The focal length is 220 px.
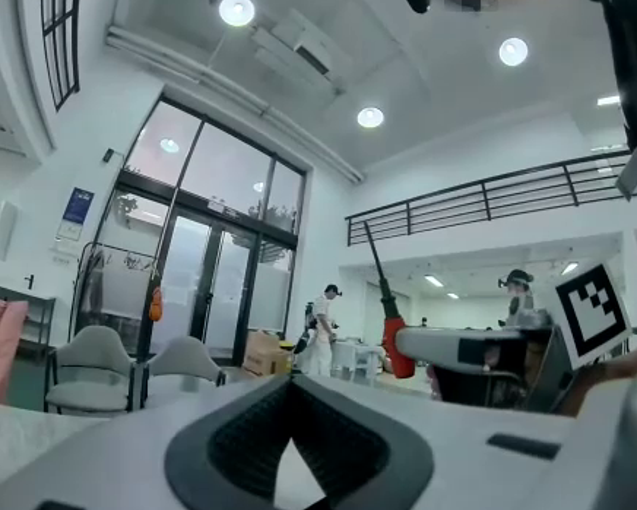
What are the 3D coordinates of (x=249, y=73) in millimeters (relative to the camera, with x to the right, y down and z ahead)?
(-1247, -3594, 3557)

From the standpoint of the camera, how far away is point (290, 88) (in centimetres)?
397.2

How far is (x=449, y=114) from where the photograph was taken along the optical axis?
4187mm

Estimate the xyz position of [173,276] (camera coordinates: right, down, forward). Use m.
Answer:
(-2.214, 0.315, 2.932)

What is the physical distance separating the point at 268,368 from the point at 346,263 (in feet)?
10.165

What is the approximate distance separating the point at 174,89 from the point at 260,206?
272.5cm

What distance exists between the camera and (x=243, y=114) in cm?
377.5

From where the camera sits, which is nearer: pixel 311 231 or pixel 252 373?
pixel 252 373

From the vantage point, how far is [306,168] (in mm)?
5157

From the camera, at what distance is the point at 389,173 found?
5.344 m

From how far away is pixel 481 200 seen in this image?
358.4 cm

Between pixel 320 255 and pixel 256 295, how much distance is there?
1.720 meters

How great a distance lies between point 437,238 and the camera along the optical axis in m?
3.971

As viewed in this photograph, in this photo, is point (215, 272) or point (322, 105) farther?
point (322, 105)

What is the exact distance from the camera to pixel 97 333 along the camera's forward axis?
37.01 inches

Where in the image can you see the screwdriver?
[396,345]

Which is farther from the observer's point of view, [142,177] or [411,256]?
[411,256]

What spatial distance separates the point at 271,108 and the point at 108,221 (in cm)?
344.3
